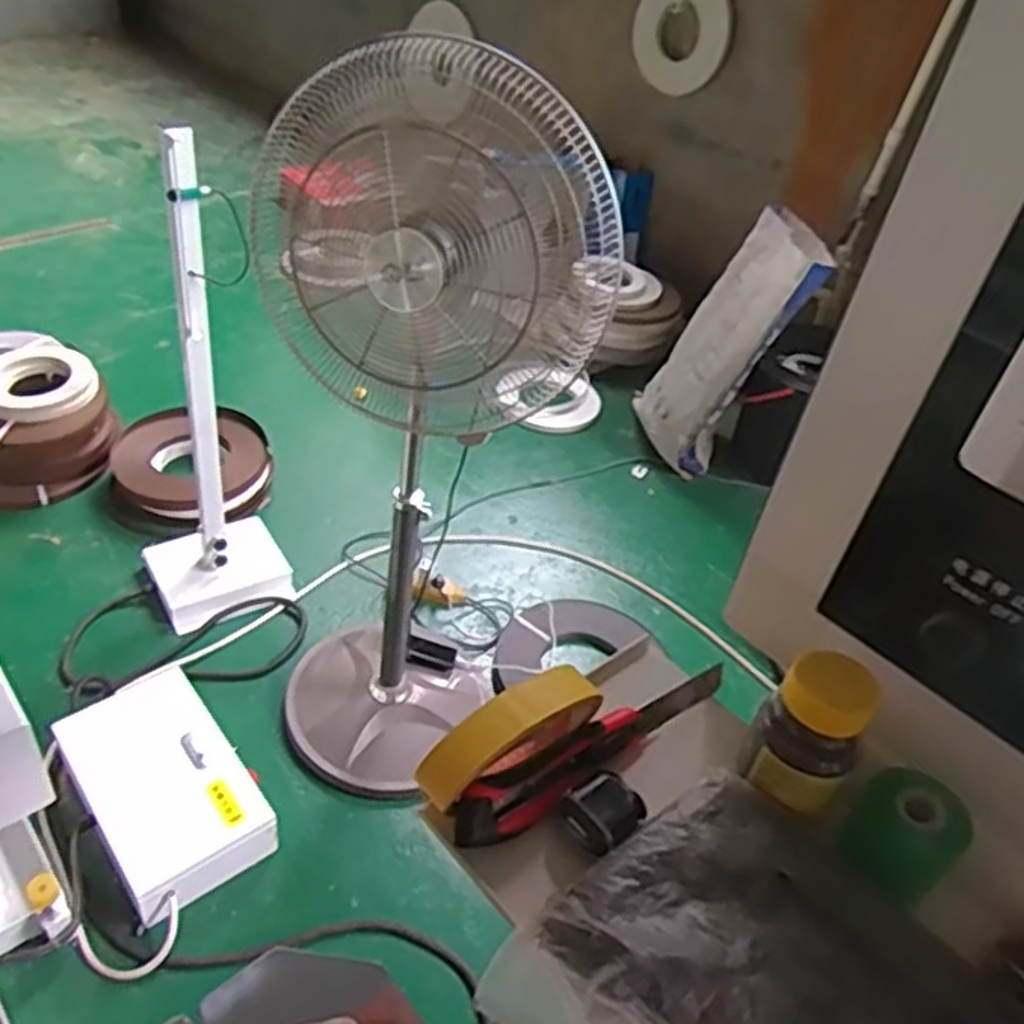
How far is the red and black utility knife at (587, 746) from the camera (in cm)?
55.0
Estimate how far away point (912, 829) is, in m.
0.463
